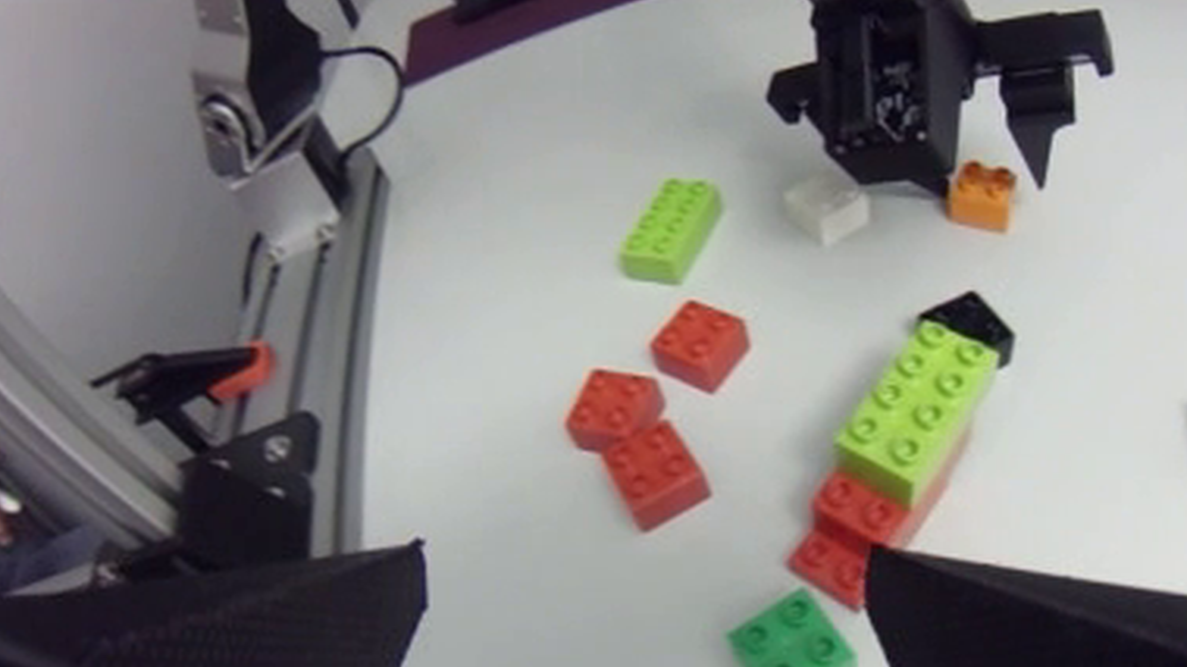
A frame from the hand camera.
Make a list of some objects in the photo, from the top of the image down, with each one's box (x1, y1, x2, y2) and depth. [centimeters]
- orange toy brick: [949, 160, 1018, 232], 32.5 cm
- white toy brick: [783, 172, 871, 247], 34.4 cm
- lime green toy brick: [620, 178, 720, 285], 35.9 cm
- red toy brick: [651, 301, 749, 391], 30.6 cm
- lime green toy brick: [836, 323, 999, 507], 21.7 cm
- red toy brick: [567, 370, 664, 451], 29.6 cm
- red toy brick: [601, 420, 711, 529], 26.8 cm
- red toy brick: [811, 470, 908, 554], 22.8 cm
- red toy brick: [789, 529, 868, 611], 23.8 cm

